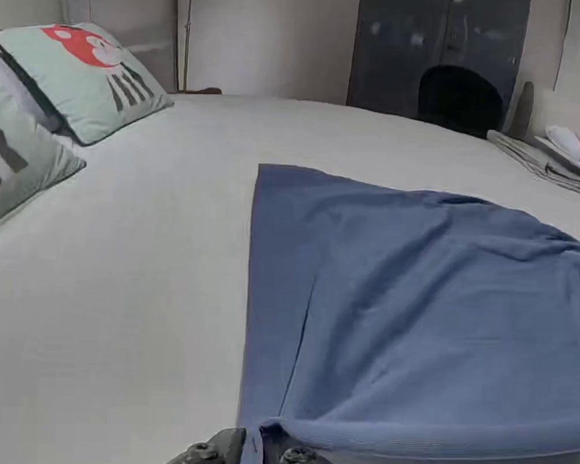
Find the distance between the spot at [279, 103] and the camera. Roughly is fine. Around 102 cm.
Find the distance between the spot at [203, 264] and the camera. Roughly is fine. Around 29 cm.
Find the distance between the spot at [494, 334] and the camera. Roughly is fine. Around 22 cm.
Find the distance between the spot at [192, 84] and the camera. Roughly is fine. Around 248 cm.
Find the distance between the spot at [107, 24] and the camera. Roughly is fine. Around 138 cm.
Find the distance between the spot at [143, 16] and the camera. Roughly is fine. Around 172 cm.
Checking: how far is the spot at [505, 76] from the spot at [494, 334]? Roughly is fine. Around 311 cm.
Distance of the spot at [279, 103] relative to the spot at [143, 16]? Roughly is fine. Around 151 cm.
